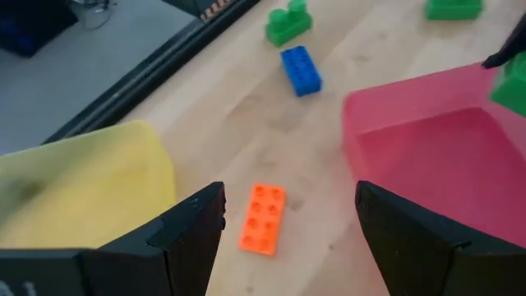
[request] If the picture were flipped upside down, would the orange block at pixel (x=258, y=241) be above the green block at pixel (x=289, y=23)?
[reply] yes
[request] Suppose a robot must pull the yellow tray at pixel (x=86, y=185), not push it, so it ends up further off-centre in the image. Which side of the yellow tray at pixel (x=86, y=185) should the gripper hold, right or left?
[reply] left
[request] A rope from the camera is just long enough to reach the orange block at pixel (x=258, y=241). Would it reach the green block at pixel (x=289, y=23) too?
[reply] no
[request] To focus on the orange block at pixel (x=258, y=241) instead of the green block at pixel (x=289, y=23), should a photographer set the lens nearer or farther?
[reply] nearer
